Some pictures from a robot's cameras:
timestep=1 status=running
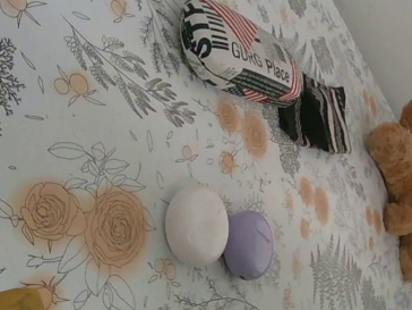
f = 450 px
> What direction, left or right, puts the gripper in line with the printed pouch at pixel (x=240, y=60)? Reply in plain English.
Left.
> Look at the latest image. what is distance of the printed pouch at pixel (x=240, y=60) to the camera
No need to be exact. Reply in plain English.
About 12 inches.
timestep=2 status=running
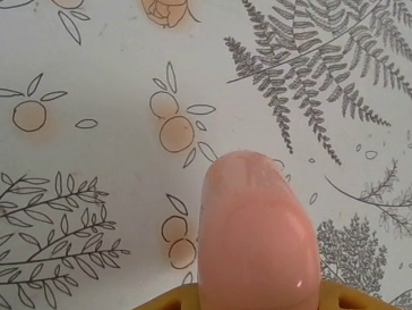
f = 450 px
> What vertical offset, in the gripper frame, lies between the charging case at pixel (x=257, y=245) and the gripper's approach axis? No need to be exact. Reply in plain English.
Shift 1 inch up to line up.
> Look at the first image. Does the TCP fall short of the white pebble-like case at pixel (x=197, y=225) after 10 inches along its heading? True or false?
false
